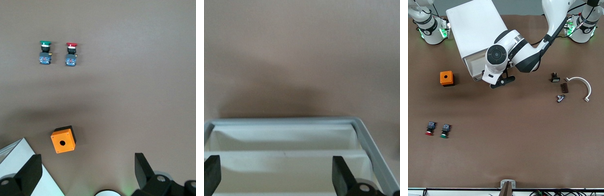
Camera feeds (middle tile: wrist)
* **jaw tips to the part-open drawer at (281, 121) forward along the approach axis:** 18.1 cm
